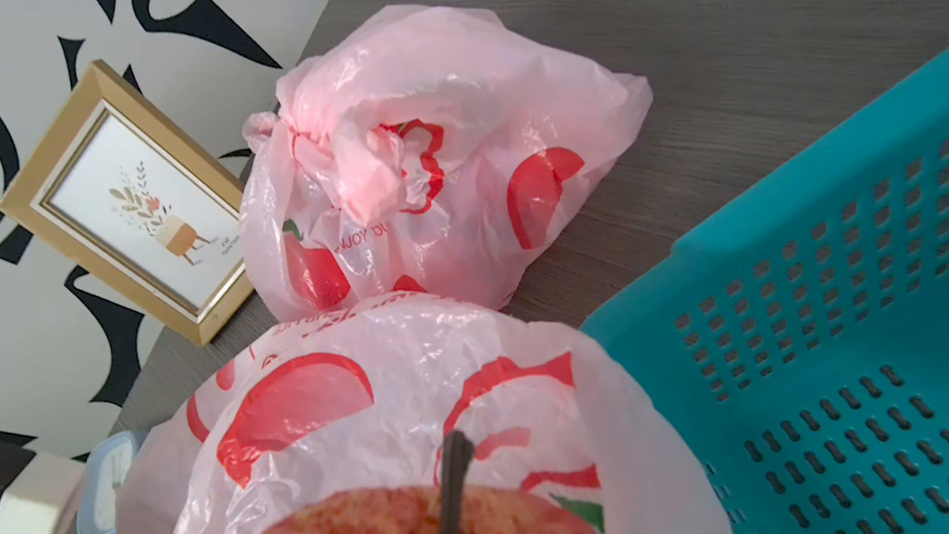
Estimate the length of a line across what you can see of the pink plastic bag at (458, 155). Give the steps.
Real size ≈ 21.2 cm
Opposite edges: (252, 168), (627, 146)
Apparent size = √((627 - 252)² + (168 - 146)²) = 376 px
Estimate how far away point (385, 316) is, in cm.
17.0
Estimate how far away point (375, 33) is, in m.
0.248
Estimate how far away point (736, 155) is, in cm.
29.3
